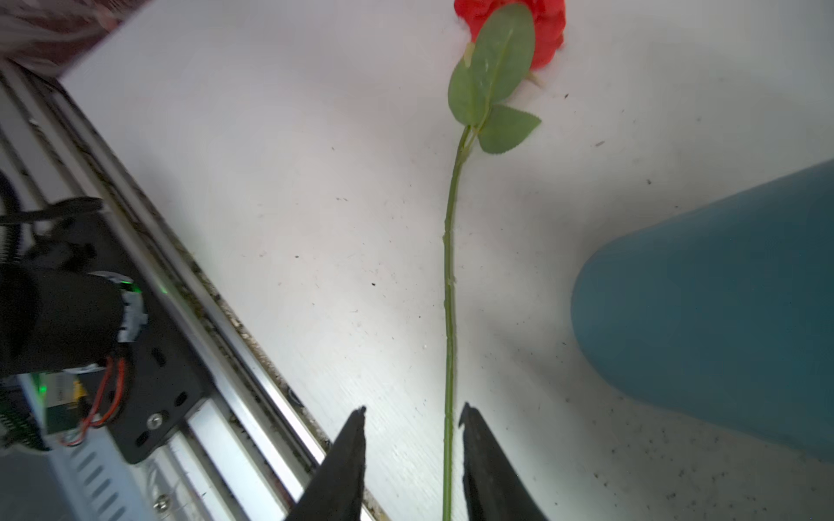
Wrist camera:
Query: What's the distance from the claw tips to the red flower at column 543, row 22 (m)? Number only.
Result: 0.270
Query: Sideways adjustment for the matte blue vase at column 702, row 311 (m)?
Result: right: 0.101
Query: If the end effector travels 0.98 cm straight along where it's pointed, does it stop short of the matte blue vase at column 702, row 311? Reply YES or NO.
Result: YES
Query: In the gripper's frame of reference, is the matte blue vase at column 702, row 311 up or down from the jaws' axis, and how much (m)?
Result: up: 0.025
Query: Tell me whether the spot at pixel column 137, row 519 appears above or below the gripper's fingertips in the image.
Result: below
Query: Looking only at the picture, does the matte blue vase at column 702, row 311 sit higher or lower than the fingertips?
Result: higher
